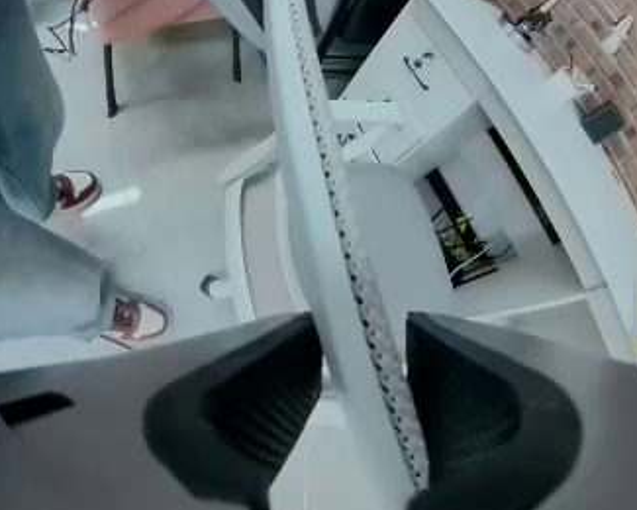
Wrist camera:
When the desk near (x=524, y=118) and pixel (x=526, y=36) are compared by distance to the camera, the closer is the desk near (x=524, y=118).
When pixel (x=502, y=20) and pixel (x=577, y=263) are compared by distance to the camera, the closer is pixel (x=577, y=263).
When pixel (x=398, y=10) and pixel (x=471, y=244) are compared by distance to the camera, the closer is pixel (x=398, y=10).
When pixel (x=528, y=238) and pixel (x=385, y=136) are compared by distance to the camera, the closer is pixel (x=385, y=136).
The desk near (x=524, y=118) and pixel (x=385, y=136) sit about 42.8 cm from each other.
